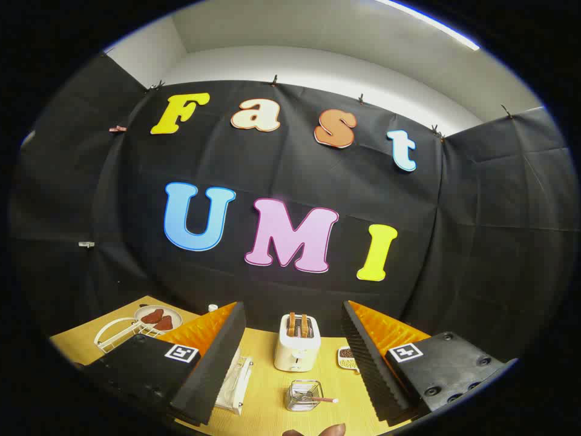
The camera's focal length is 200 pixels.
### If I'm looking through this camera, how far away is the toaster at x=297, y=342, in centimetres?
Looks like 44.5cm.

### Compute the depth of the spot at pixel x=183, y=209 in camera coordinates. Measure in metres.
Maybe 0.759m.

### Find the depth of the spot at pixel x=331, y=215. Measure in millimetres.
Somewhere near 822mm.

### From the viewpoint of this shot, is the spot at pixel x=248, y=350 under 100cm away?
yes

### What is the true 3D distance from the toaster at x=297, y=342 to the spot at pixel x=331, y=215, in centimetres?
It's about 57.6cm.

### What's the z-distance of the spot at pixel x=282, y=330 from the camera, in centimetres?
The depth is 50.9cm.

